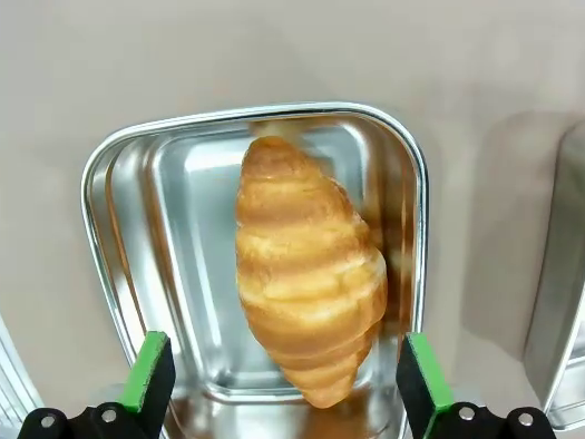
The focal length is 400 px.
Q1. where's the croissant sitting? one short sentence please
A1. the croissant is in the shiny metal tray.

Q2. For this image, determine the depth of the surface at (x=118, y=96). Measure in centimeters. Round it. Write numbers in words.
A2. eighteen centimetres

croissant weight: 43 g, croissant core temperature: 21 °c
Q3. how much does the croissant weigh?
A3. 43 g

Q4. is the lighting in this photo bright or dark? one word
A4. bright

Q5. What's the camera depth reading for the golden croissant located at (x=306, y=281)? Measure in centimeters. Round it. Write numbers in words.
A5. sixteen centimetres

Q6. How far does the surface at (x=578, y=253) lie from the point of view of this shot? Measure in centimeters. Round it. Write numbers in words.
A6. sixteen centimetres

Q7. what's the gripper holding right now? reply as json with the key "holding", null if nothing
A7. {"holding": null}

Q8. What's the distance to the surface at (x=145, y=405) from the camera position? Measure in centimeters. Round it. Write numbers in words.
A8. ten centimetres

